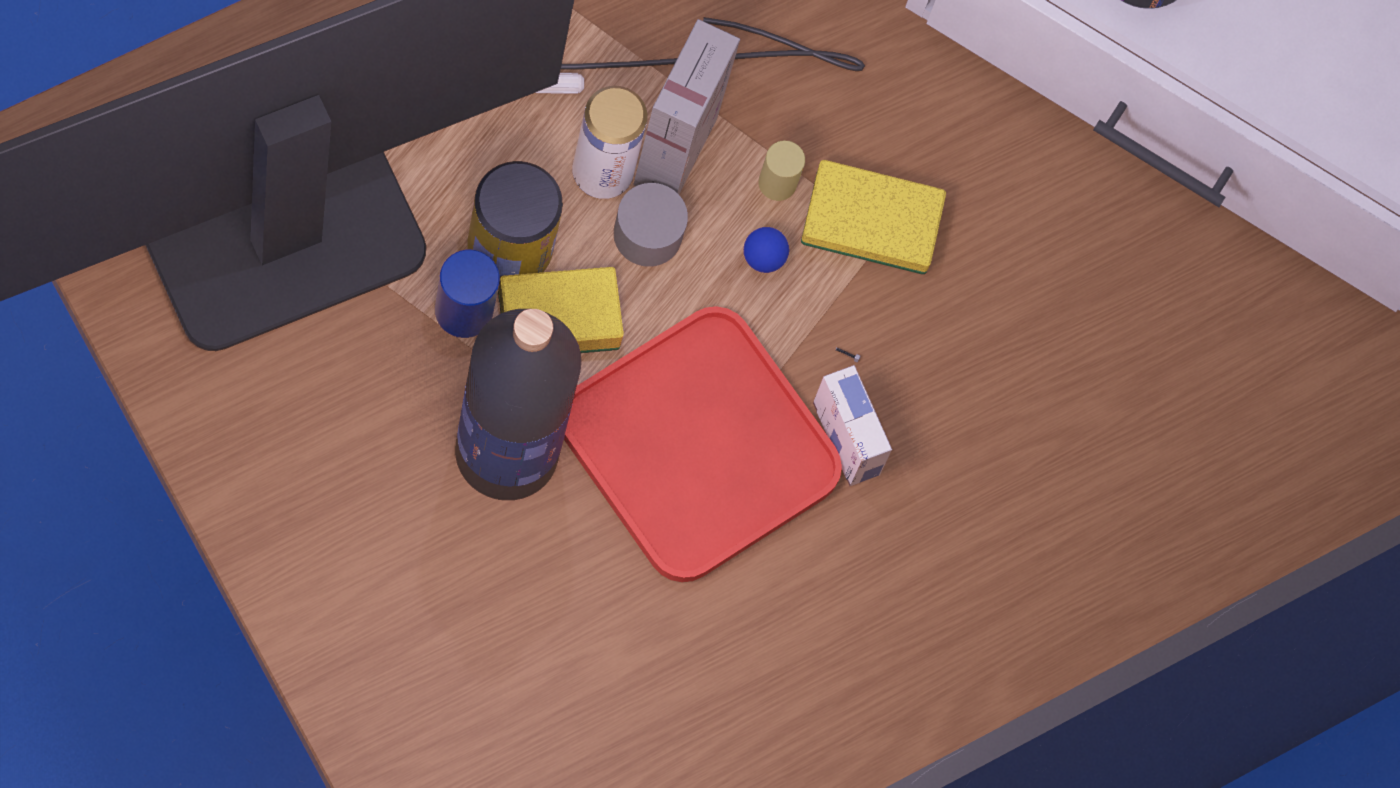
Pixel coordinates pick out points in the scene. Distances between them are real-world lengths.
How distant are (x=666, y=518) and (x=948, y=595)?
247 mm

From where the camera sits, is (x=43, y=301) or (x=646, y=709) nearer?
(x=646, y=709)

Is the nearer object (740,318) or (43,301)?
(740,318)

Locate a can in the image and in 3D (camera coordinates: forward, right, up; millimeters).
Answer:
[609,142], at (3793, -76, 210)

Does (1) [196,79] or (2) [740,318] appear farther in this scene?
(2) [740,318]

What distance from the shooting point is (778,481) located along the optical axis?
3847 mm

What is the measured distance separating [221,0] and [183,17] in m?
0.043

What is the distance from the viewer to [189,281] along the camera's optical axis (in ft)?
12.604

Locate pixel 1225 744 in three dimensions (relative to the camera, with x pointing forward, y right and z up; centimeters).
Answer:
(414.5, 48.0, -32.0)

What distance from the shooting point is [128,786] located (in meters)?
4.325

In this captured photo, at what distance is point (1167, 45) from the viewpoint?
382.7cm

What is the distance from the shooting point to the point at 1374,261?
3886mm

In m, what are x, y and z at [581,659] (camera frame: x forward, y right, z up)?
(3.784, -0.099, -0.221)

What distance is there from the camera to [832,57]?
3.981 meters

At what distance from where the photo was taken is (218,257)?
12.636ft

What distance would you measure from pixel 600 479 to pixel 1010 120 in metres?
0.501

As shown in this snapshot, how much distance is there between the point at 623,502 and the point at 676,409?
9.6cm

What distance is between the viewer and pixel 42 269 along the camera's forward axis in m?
3.707
